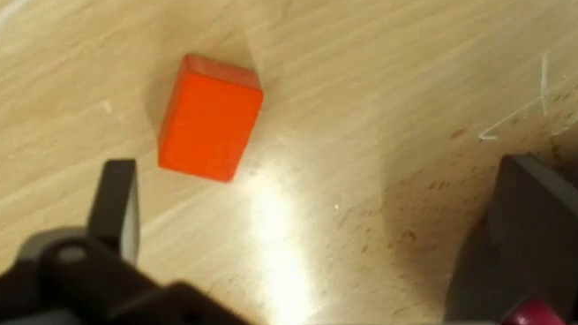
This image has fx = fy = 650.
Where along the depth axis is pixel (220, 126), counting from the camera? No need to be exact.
Roughly 9 inches from the viewpoint.
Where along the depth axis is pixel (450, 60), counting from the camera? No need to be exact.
Roughly 10 inches from the viewpoint.
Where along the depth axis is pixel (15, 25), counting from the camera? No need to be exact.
Roughly 8 inches from the viewpoint.
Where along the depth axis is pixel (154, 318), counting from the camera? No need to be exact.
Roughly 3 inches from the viewpoint.
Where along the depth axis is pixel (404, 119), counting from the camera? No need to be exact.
Roughly 10 inches from the viewpoint.
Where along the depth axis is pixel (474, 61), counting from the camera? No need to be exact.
Roughly 10 inches from the viewpoint.
